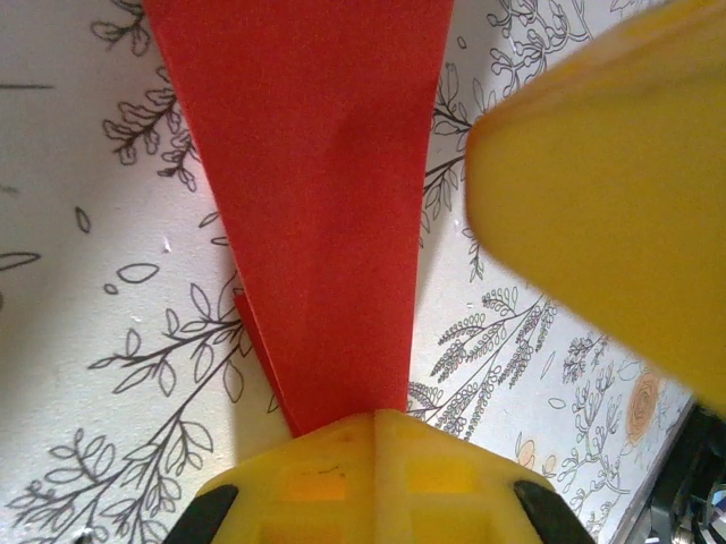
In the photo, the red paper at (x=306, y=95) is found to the left of the gripper.
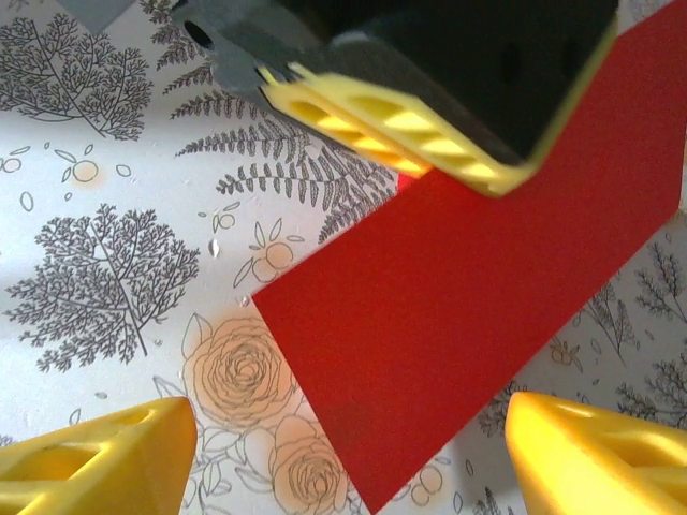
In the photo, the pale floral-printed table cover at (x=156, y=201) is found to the left of the gripper.
